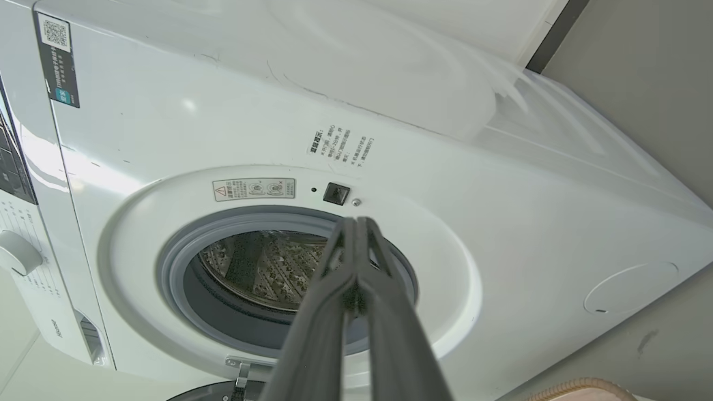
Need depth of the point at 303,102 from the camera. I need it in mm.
257 mm
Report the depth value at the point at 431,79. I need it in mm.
401 mm
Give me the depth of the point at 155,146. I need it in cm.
28.0 cm
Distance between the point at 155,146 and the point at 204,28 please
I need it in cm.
10.7 cm
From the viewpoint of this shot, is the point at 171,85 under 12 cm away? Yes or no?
No
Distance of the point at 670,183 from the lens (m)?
0.433 m
